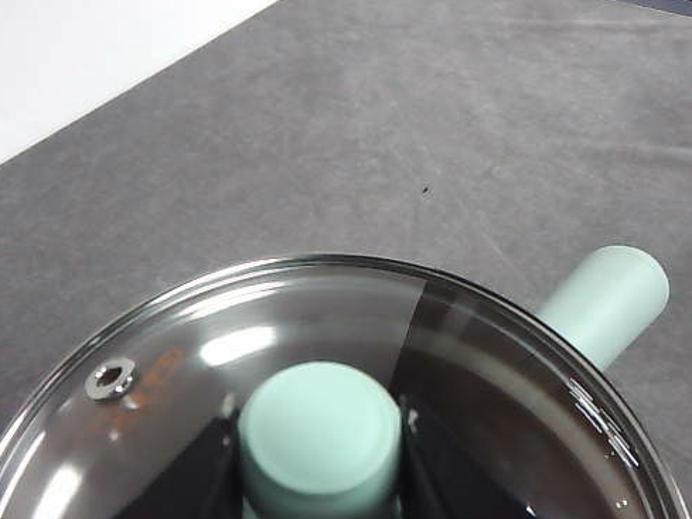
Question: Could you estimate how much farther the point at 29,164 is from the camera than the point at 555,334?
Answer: 29.7 cm.

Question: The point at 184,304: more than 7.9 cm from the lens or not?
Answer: Yes.

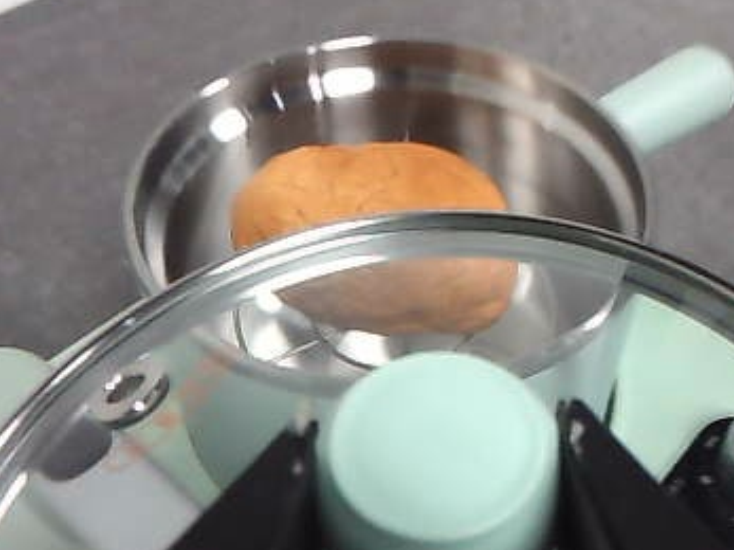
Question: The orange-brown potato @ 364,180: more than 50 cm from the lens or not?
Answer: No.

